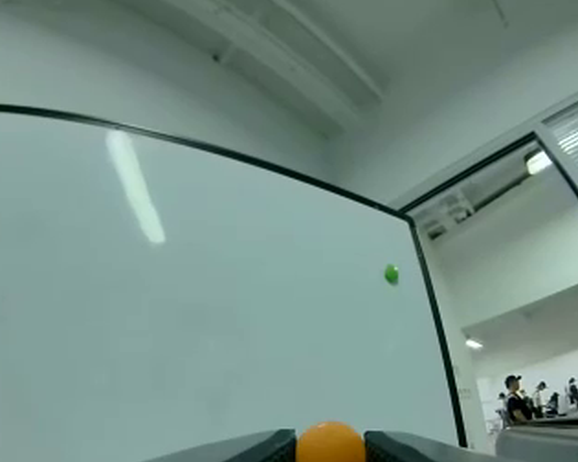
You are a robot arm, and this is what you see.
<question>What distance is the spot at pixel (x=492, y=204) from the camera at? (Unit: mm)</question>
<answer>3039 mm</answer>
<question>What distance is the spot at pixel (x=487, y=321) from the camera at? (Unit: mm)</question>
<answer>2571 mm</answer>
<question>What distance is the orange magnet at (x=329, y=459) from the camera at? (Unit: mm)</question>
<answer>87 mm</answer>
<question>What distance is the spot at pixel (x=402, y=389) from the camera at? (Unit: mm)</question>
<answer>311 mm</answer>
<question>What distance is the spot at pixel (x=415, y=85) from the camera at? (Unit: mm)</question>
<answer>1929 mm</answer>
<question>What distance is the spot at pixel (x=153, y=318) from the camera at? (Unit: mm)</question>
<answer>262 mm</answer>
